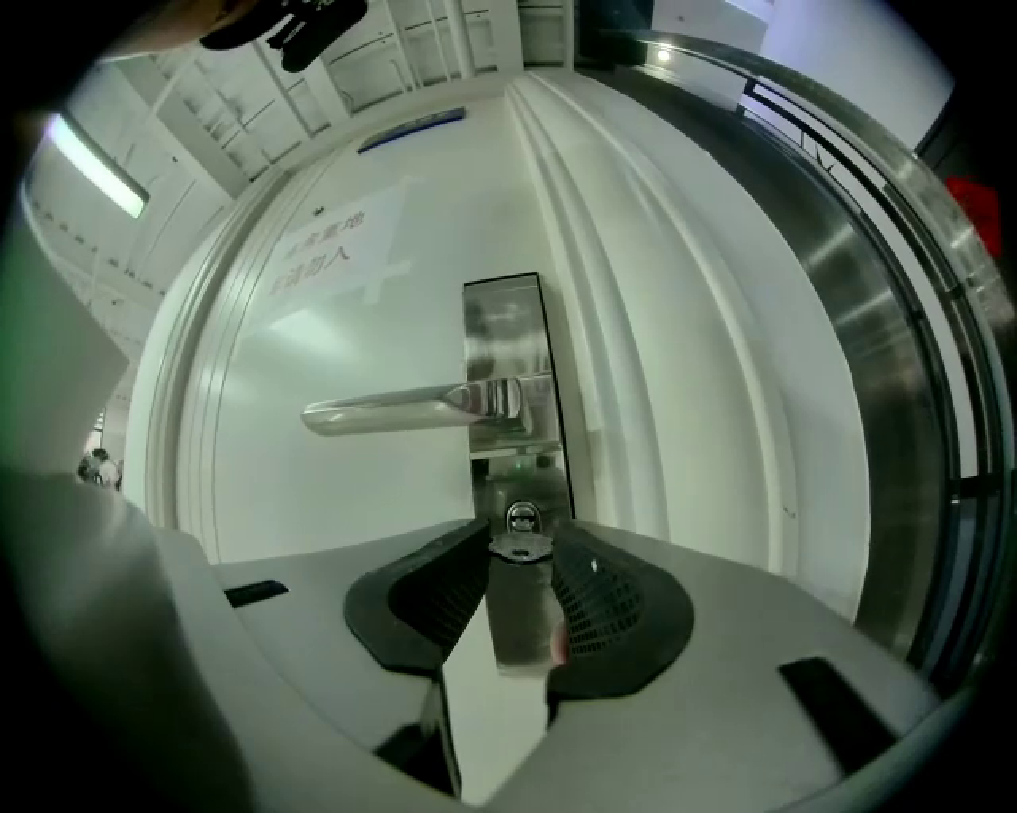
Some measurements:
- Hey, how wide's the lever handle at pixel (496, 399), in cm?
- 2 cm
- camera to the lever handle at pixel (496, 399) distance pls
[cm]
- 11 cm
